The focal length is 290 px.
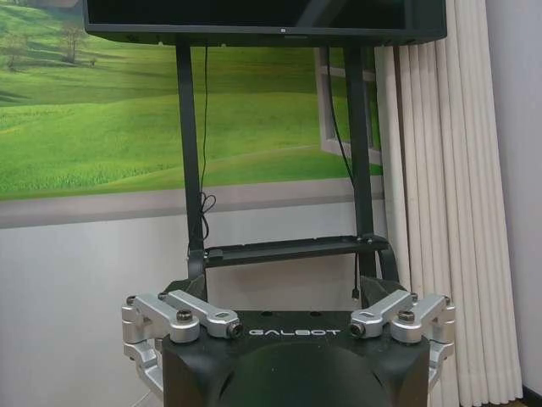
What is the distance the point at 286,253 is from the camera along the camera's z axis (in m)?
0.66

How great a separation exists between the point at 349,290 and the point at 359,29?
729 mm

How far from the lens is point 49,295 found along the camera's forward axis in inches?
31.43

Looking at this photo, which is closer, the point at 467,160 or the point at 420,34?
the point at 420,34

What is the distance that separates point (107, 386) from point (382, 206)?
954 millimetres

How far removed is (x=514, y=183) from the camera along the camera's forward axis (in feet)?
2.72

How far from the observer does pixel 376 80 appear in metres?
0.90

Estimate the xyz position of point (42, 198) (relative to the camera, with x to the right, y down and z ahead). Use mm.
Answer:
(-619, 23, 795)

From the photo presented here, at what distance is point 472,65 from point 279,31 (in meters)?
0.57

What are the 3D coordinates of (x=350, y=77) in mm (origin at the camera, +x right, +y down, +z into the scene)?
(227, -316, 819)

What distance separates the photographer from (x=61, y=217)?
802 millimetres

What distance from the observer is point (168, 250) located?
2.751 feet

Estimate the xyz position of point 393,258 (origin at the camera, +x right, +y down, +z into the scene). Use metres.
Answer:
(0.305, 0.166, 0.717)

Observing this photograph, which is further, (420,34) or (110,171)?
(110,171)

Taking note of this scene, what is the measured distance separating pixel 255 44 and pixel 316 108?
26.7cm

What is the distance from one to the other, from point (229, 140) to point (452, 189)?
65.1 centimetres

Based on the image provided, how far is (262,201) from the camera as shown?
872 millimetres

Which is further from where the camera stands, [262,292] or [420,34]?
[262,292]

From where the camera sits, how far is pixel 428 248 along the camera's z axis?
2.649 feet

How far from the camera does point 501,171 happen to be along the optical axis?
86.0cm

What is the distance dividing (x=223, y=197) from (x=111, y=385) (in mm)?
616
